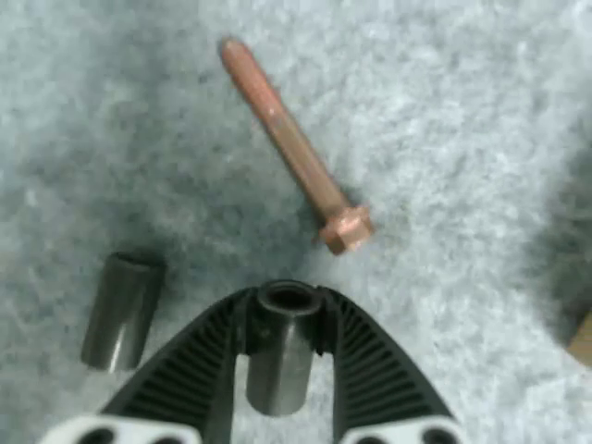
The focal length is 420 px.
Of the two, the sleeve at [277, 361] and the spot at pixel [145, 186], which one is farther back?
spot at pixel [145, 186]
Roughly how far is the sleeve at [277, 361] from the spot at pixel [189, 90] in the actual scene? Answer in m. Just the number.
0.087
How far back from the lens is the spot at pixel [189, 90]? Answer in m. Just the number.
0.132
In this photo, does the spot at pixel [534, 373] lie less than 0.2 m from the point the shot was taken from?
Yes.
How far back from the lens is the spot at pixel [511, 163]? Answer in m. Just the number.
0.126
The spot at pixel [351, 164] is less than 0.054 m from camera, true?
No.
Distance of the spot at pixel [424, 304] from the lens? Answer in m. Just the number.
0.129
